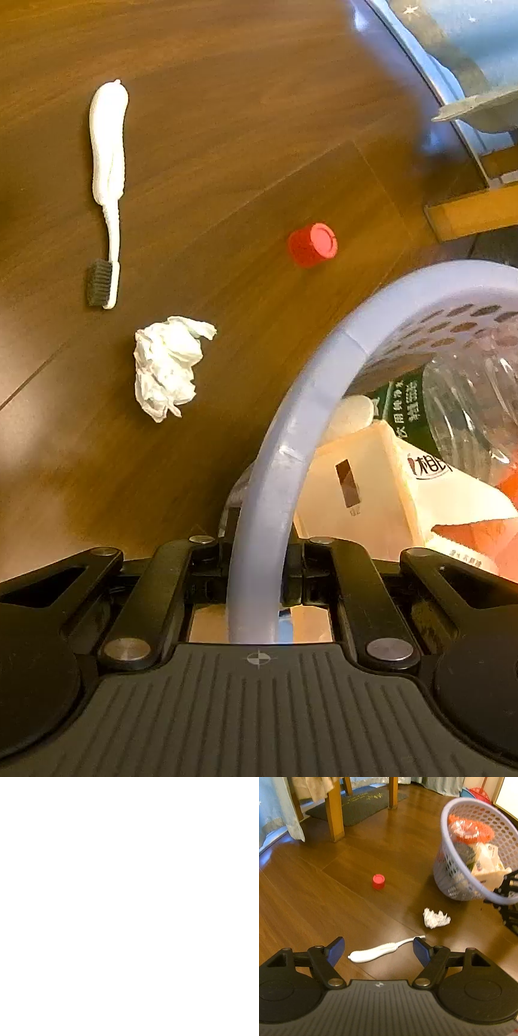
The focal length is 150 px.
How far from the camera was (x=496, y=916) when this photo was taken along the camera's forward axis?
39.3cm

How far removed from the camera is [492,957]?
0.324 meters

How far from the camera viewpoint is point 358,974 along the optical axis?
29.1 centimetres

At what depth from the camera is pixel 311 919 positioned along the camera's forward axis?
0.342 meters

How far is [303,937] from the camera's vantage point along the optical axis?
1.041 ft

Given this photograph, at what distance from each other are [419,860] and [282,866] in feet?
1.597

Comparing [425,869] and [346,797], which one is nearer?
[425,869]

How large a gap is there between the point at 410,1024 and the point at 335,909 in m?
0.355

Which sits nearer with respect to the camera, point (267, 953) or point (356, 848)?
point (267, 953)

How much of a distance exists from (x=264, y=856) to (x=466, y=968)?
738 mm

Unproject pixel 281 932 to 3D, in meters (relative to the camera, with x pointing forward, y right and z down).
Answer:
(0.316, -0.279, 0.070)

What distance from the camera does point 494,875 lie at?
227mm

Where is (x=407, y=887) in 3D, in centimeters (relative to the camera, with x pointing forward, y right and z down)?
(41.3, 5.4, -5.2)

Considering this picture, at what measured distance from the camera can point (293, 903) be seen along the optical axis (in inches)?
14.15

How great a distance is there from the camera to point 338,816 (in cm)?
42.1

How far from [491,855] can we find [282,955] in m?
0.345

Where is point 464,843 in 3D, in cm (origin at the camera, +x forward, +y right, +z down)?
(23.7, 14.5, -11.7)

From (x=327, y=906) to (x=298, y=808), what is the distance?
59.2 centimetres

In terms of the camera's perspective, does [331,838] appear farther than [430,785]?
No

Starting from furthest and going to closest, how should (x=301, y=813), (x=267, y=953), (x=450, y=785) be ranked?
1. (x=450, y=785)
2. (x=301, y=813)
3. (x=267, y=953)

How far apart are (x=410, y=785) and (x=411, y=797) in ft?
1.371

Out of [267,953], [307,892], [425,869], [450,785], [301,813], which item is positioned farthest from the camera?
[450,785]

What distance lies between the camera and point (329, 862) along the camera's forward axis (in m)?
0.442
